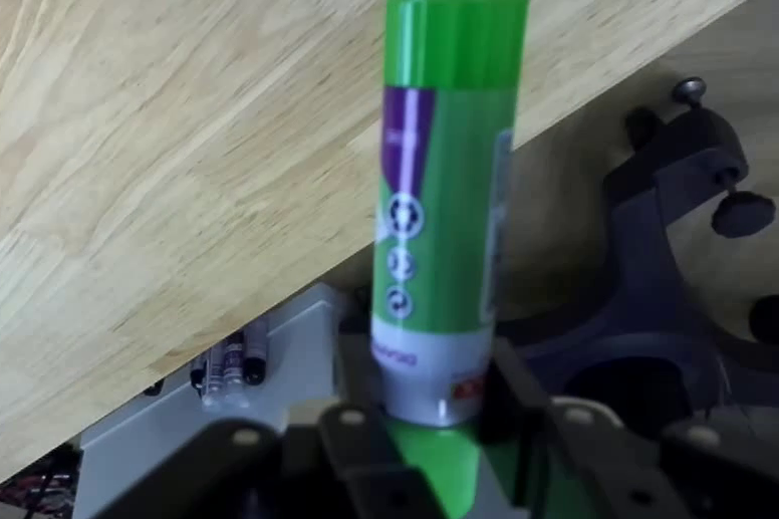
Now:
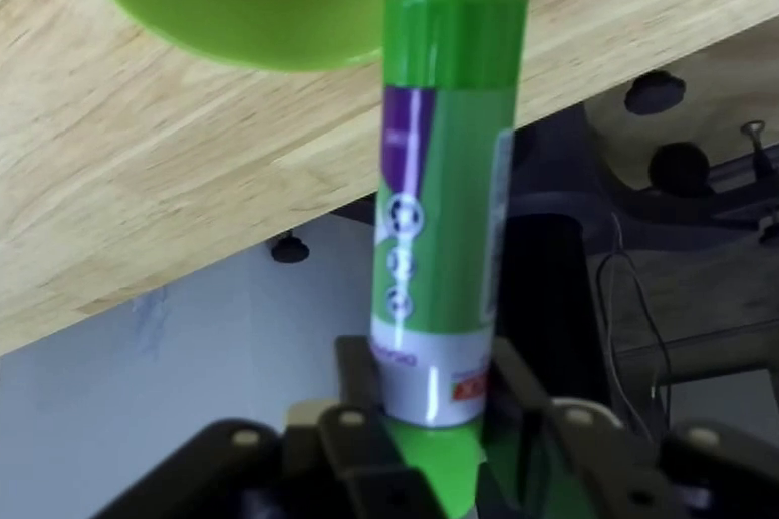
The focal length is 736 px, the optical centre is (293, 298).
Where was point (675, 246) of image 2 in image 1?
out of view
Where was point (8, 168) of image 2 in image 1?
[94, 152]
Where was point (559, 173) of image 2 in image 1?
[650, 311]
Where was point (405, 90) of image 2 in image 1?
moved
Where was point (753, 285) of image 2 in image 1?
out of view
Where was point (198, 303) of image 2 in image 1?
hidden
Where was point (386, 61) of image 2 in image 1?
moved
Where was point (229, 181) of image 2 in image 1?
[305, 171]
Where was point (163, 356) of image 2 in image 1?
hidden
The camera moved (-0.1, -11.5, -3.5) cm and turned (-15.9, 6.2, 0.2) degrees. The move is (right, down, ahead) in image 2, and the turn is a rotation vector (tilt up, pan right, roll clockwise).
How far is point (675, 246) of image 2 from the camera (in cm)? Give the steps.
Same point in image 1: out of view, so can't triangulate
Depth ~ 170.0 cm
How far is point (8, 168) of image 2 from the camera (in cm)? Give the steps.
Same point in image 1: (94, 152)
Lens distortion: small
With the camera's turn undone = (94, 152) rotated by (15.9, -6.2, -0.2) degrees = (-22, -89)
Disparity in y = -89 - 168 = -257 px
Pixels from centre = -89 - 298 = -387 px
Depth = (focal length * move down - pixels from centre * move ahead) / disparity = (736 * (-11.5) - (-387) * (-3.5)) / (-257) = (-8464 - 1354.5) / (-257) = -9818.5 / (-257) = 38.2 cm
